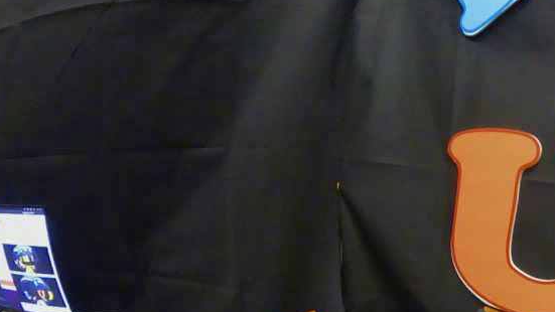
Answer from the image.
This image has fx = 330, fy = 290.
Of point [449, 293] and point [241, 97], the more remote from the camera is point [241, 97].
Seen from the camera, point [249, 28] lies further off than point [519, 110] by about 312 millimeters.
The scene depth at point [293, 168] is 652 millimeters.
In the depth comparison of point [468, 126] and point [254, 72], the closer one is point [468, 126].
The vector from point [254, 72] to point [293, 168] has a length of 235 millimeters.
